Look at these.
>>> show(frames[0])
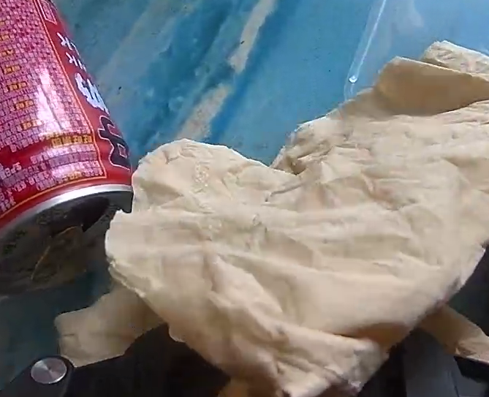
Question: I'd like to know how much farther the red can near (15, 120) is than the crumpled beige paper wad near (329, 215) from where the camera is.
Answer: about 3 cm

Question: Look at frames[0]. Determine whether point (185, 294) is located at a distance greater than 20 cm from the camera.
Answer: no

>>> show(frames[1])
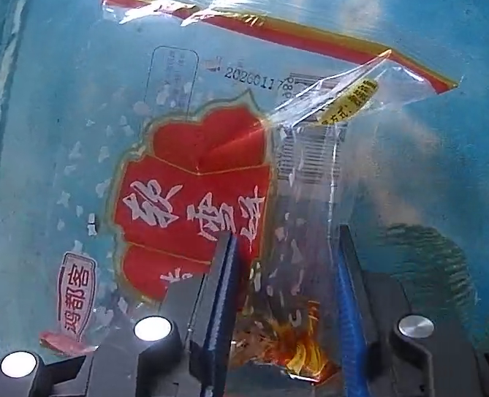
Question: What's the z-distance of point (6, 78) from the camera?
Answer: about 26 cm

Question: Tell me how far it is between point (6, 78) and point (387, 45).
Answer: about 23 cm

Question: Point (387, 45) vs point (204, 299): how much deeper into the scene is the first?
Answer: about 8 cm

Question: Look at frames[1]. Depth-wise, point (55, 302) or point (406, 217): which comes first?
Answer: point (406, 217)

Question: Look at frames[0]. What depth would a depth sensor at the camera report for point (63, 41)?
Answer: about 14 cm

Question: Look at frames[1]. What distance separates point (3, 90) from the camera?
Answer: about 26 cm

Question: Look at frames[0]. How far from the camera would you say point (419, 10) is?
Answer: about 18 cm

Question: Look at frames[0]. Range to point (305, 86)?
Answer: about 18 cm

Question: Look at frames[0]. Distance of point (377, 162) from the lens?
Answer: about 9 cm

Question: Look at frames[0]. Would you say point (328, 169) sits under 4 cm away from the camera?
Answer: no

